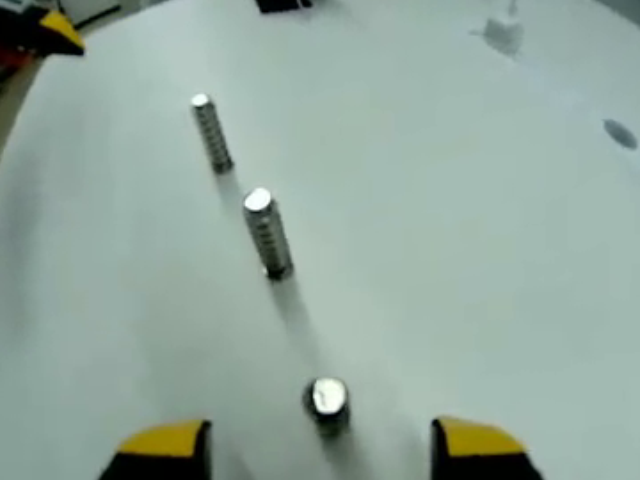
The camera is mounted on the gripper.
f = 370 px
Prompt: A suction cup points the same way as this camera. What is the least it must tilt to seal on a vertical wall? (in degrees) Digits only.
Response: 54

